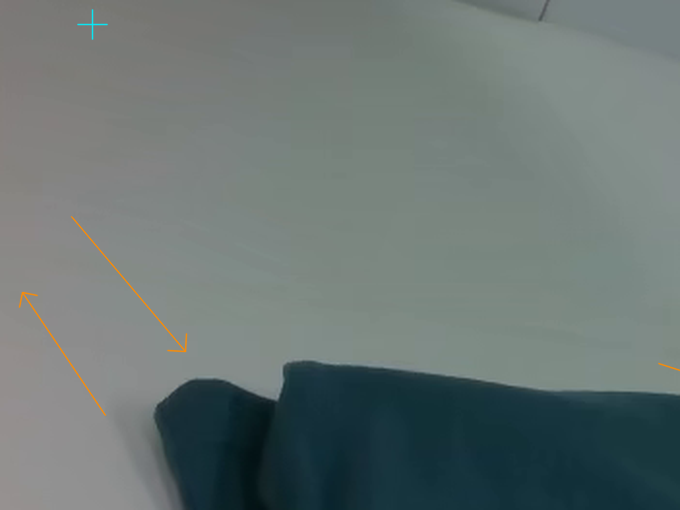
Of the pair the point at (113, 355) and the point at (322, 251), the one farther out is the point at (322, 251).
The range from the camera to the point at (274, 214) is 486 mm.
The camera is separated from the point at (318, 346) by 398 mm.
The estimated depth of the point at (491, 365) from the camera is 426 mm.
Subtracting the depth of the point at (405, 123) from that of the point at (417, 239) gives -151 mm.
